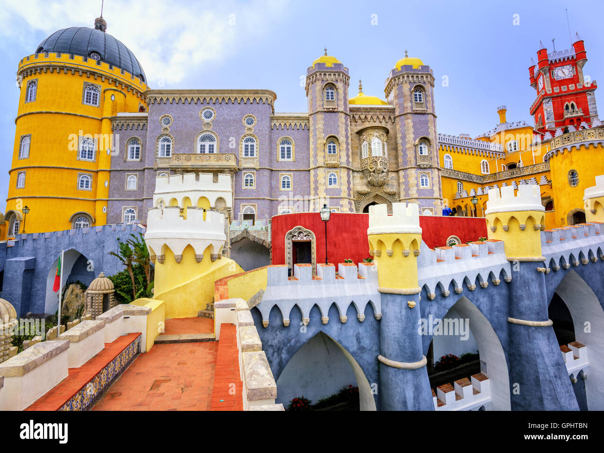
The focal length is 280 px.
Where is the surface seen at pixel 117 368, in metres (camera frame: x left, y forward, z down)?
(3.20, 4.82, 2.45)

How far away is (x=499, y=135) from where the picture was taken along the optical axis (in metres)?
37.7

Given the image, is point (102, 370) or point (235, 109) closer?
point (102, 370)

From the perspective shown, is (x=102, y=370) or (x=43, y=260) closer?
(x=102, y=370)

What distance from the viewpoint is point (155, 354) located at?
19.3 feet

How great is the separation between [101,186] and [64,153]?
4.22m

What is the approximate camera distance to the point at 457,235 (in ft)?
52.6

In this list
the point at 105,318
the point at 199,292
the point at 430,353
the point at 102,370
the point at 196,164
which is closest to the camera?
the point at 102,370

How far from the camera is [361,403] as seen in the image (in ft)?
32.0

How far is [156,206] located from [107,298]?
5099mm

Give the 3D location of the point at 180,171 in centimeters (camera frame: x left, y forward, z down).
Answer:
(1096, 2503, -499)

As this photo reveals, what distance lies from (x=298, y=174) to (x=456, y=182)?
58.5ft

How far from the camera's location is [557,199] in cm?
2216

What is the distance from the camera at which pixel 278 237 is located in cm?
1537

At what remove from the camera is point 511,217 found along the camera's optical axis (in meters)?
11.1

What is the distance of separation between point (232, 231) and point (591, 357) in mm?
21274

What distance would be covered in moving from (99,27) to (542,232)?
162 feet

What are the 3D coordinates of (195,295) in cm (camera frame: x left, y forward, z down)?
(324, 844, 208)

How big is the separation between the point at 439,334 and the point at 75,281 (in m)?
26.3

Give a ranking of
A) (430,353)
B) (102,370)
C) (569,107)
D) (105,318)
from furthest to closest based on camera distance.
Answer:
(569,107), (430,353), (105,318), (102,370)

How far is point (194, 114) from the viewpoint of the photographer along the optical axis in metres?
26.9

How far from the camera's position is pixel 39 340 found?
6.43m

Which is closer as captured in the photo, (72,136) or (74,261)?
(74,261)
